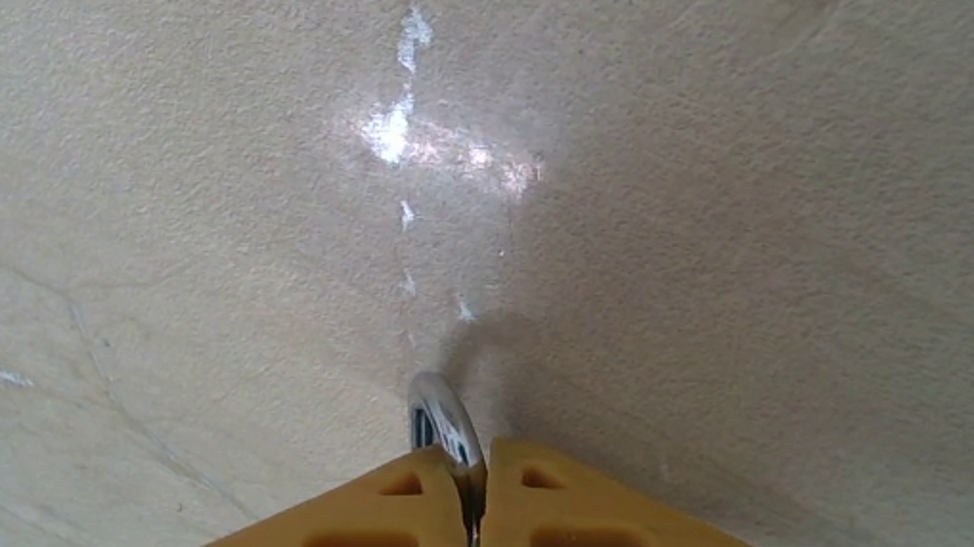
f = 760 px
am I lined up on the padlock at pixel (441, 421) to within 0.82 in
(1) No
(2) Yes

(2) Yes

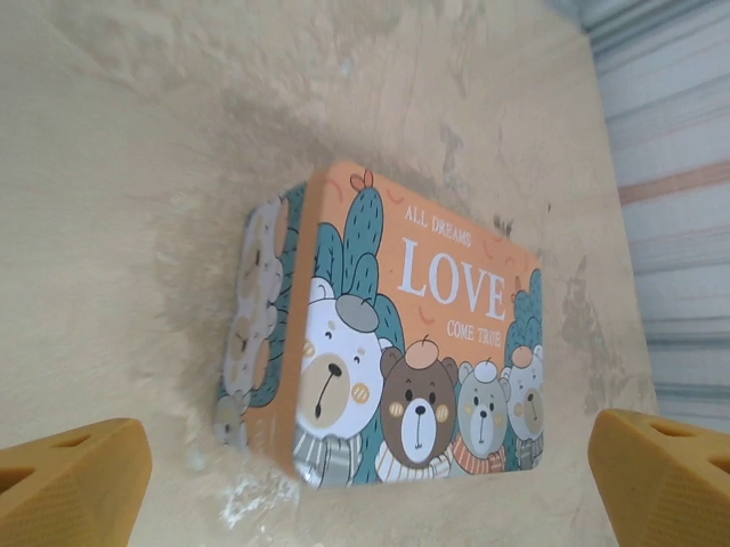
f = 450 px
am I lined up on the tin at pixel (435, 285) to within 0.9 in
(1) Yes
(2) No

(2) No

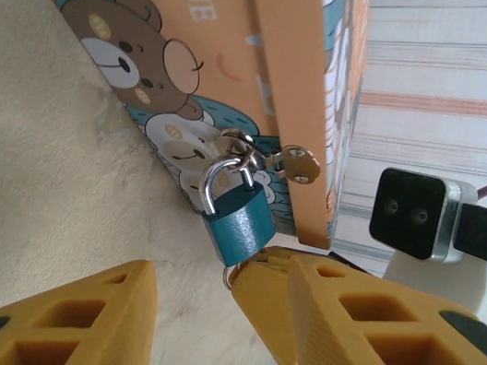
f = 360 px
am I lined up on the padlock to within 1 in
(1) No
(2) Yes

(2) Yes

